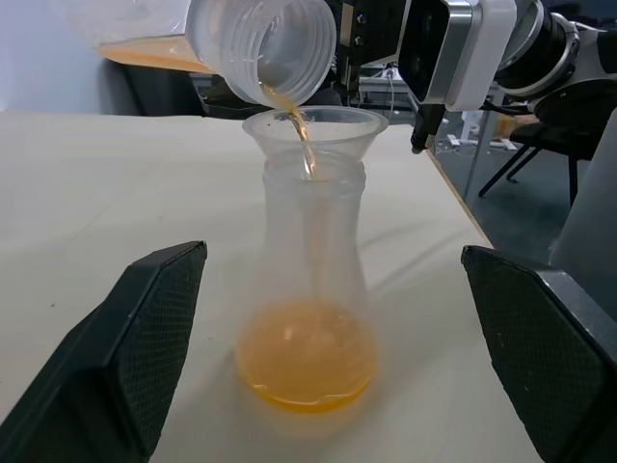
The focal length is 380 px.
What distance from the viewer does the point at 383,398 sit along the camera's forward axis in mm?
198

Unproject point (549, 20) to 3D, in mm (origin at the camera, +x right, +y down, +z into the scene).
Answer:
(166, -145, 256)

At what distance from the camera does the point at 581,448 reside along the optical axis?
6.1 cm

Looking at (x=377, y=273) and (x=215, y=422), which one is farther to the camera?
(x=377, y=273)

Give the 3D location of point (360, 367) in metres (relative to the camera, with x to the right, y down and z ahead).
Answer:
(0.029, 0.075, 0.212)

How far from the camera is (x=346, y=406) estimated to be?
0.19m

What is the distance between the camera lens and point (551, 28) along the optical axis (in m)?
0.26

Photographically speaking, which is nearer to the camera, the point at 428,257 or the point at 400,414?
the point at 400,414

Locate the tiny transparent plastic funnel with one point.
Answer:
[314,126]

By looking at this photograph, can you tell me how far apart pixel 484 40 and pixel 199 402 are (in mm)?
207

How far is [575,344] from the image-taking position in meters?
0.06

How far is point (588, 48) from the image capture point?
271 mm

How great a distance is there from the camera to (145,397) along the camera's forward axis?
64 millimetres

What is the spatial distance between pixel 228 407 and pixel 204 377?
0.02 m

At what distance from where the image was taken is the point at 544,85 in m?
0.28

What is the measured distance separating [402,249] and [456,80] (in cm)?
18.7

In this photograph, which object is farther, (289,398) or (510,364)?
(289,398)
